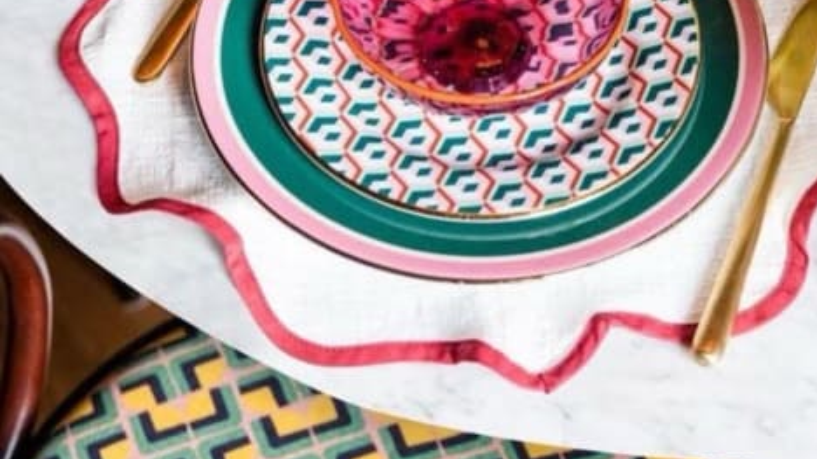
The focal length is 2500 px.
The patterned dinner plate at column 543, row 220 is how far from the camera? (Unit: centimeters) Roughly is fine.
117 cm

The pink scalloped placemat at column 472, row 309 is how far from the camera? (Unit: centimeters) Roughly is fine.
116 cm

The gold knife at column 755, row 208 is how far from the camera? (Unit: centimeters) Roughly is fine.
119 cm

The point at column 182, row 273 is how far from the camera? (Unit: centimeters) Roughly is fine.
117 cm

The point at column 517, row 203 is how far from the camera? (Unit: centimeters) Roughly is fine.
118 cm

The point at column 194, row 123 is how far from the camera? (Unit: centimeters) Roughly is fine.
123 cm

